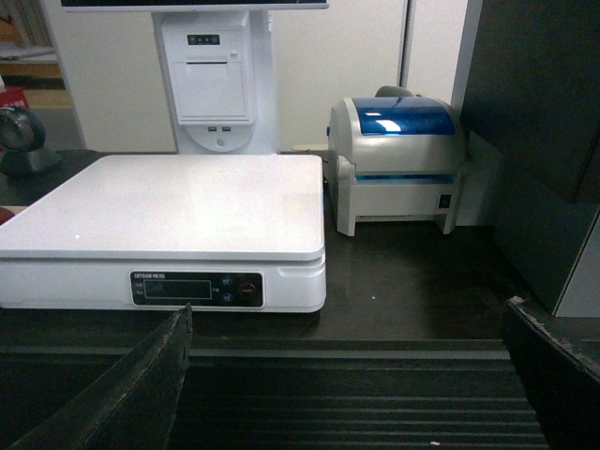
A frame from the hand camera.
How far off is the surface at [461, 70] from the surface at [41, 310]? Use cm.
58.9 cm
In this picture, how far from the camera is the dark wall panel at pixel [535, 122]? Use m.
0.327 m
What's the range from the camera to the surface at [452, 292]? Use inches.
17.8 in
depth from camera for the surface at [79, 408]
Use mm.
67 mm
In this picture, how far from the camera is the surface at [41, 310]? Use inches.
16.4 in
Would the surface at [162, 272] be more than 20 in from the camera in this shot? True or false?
False
